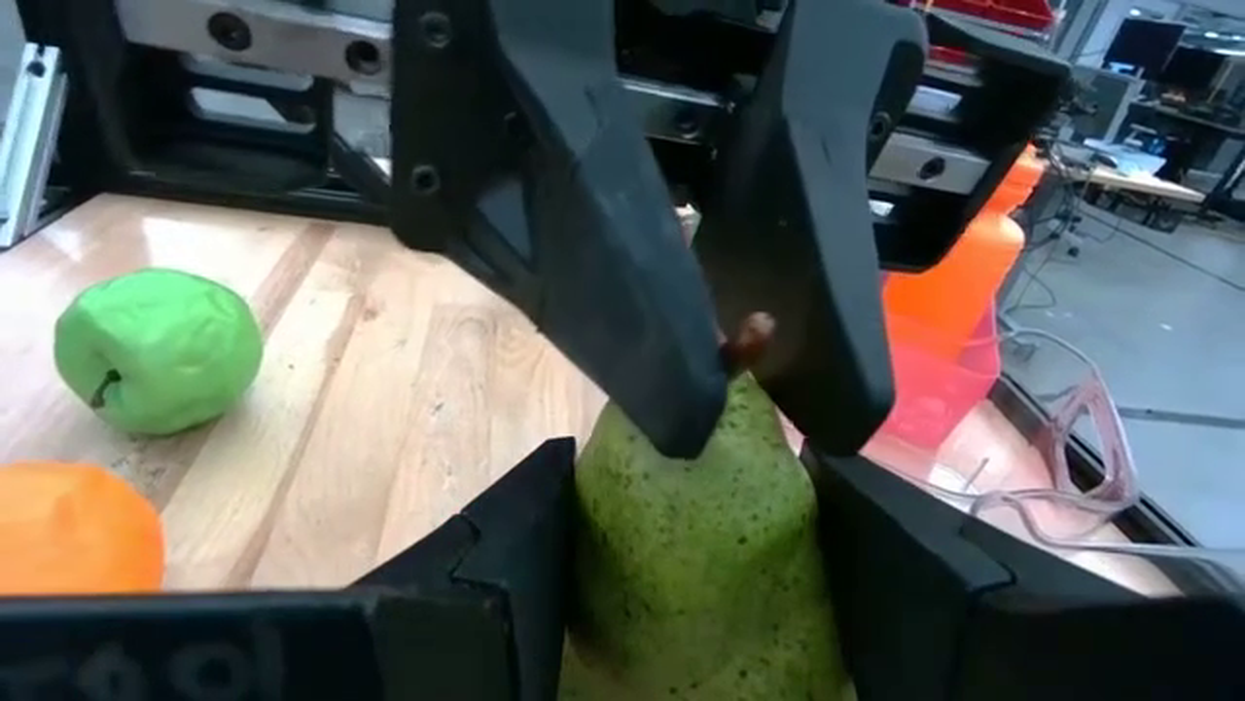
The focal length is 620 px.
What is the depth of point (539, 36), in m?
0.083
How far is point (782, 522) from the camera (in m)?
0.080
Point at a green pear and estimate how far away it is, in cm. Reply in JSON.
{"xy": [711, 526], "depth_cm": 7.8}
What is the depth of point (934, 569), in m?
0.064
